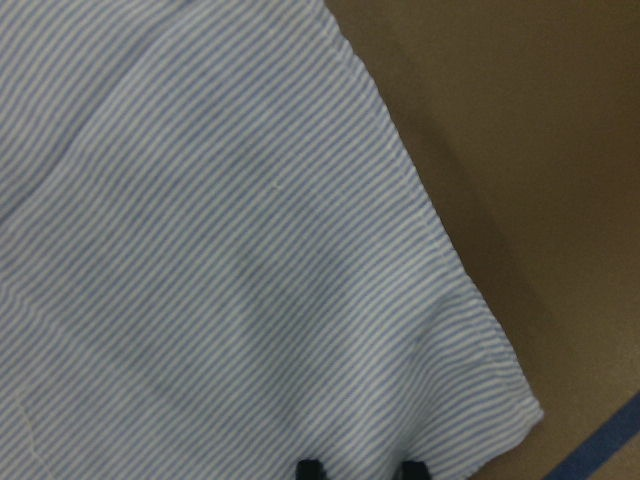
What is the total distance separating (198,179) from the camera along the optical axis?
0.14 meters

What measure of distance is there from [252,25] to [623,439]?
17.5cm

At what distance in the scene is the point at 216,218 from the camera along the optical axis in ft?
0.47

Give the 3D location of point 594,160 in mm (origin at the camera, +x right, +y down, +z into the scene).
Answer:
(87, -25, 146)

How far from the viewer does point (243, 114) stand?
0.14m

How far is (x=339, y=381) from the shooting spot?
145 mm

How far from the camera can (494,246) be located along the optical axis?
0.486 feet

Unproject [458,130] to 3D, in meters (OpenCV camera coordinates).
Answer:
(0.044, -0.034, 0.147)

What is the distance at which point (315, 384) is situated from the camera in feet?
0.48

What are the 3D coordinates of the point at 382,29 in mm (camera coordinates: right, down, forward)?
(19, -66, 146)

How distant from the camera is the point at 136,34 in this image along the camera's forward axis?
0.446 ft

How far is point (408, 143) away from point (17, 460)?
0.16 m

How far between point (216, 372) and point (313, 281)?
4.2 centimetres

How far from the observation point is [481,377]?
14.3 cm

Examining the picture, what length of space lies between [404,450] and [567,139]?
11.1 cm

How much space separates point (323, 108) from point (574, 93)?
8.0 cm

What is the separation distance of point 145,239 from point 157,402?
52 mm

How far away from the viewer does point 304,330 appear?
0.15 meters
